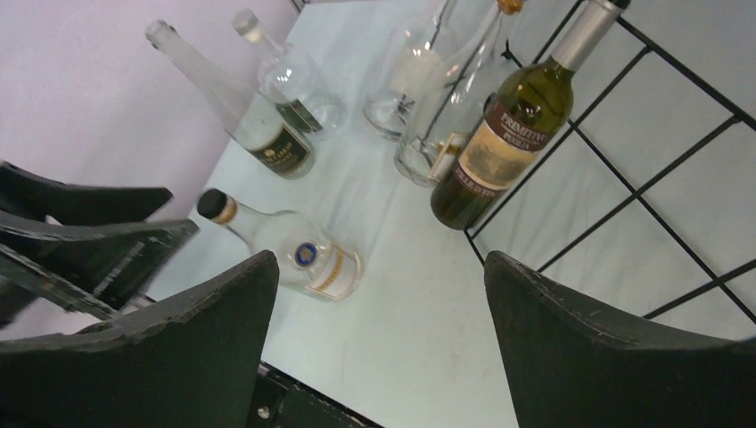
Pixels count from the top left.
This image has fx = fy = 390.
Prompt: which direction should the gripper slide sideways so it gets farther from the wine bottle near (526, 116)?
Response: left

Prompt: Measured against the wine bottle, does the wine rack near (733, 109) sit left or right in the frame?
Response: right

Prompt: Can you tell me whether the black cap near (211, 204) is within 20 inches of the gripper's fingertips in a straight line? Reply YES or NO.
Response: YES

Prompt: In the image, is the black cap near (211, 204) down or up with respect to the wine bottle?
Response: down

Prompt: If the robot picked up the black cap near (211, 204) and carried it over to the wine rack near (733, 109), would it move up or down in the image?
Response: up

